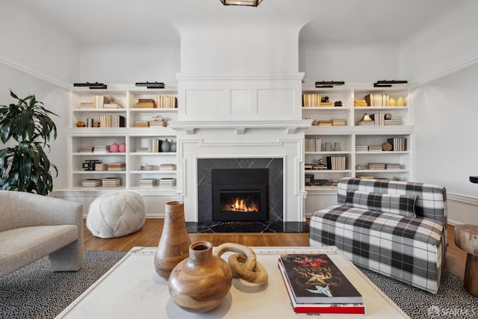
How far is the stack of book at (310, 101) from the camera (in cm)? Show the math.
Opposite edges: (302, 100), (321, 100)
Real size ≈ 30.8 cm
Size in pixels = 321 - 302 = 19 px
Focal length ≈ 210 px
Distance = focal length × real size / size in pixels = 210 × 30.8 / 19 = 340.4 cm
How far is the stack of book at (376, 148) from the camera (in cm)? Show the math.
Opposite edges: (367, 148), (382, 148)
Real size ≈ 24.3 cm
Size in pixels = 382 - 367 = 15 px
Distance = focal length × real size / size in pixels = 210 × 24.3 / 15 = 340.2 cm
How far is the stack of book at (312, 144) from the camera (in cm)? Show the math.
Opposite edges: (304, 144), (321, 144)
Real size ≈ 27.9 cm
Size in pixels = 321 - 304 = 17 px
Distance = focal length × real size / size in pixels = 210 × 27.9 / 17 = 344.6 cm
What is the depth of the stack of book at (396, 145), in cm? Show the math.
Opposite edges: (387, 142), (406, 142)
Real size ≈ 32.0 cm
Size in pixels = 406 - 387 = 19 px
Distance = focal length × real size / size in pixels = 210 × 32.0 / 19 = 353.7 cm
